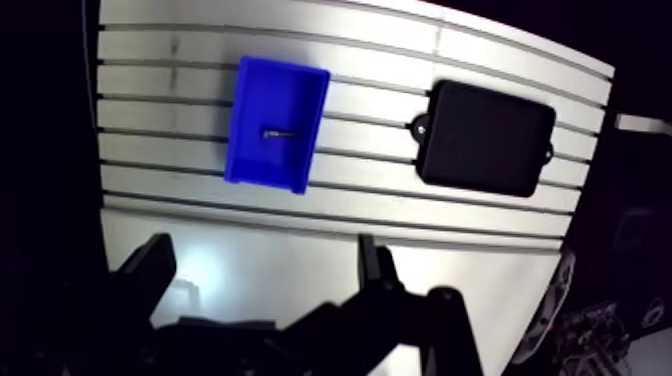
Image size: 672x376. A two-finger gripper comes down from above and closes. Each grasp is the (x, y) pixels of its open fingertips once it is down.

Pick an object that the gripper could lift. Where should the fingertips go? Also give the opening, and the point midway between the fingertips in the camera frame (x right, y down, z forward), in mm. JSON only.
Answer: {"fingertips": [[301, 131], [324, 135]], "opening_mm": 29, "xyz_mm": [-24, -80, 468]}

